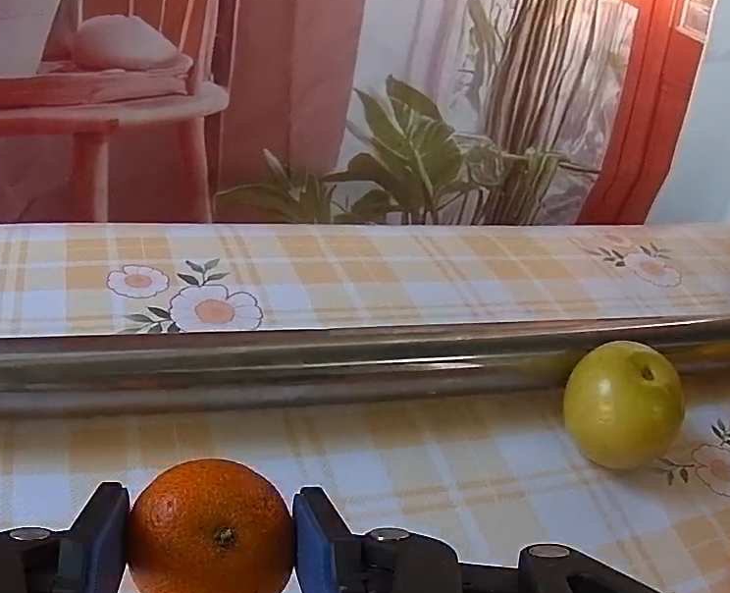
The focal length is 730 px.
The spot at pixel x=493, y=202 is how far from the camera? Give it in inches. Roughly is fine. 30 inches
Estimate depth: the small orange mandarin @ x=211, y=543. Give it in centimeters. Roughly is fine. 12 centimeters
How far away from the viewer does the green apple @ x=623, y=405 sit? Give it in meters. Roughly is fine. 0.25 meters
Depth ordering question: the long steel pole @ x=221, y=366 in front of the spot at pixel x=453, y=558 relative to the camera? no
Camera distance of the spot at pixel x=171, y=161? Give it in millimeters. 645 millimeters
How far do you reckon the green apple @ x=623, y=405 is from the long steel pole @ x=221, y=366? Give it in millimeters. 144 millimeters
